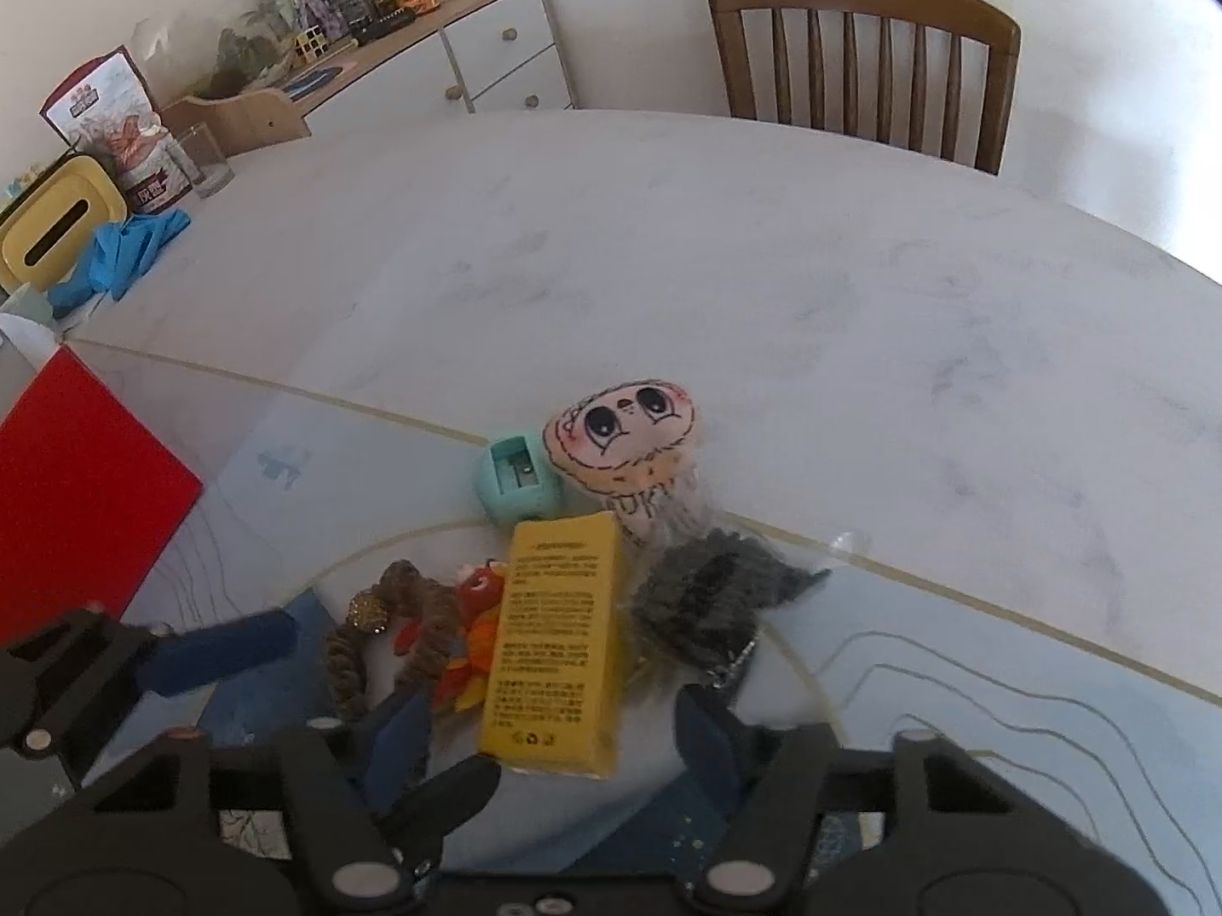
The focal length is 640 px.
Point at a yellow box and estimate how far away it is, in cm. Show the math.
Position in the image: (557, 673)
Edge pixels: (497, 633), (620, 645)
Span in the image = √((620 − 497)² + (645 − 633)²) = 124 px
Real span ≈ 3.4 cm
Depth = focal length × real span / span in the image = 640 × 3.4 / 124 = 17.5 cm
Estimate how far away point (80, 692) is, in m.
0.130
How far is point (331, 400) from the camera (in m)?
0.290
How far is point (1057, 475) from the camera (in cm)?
18.1
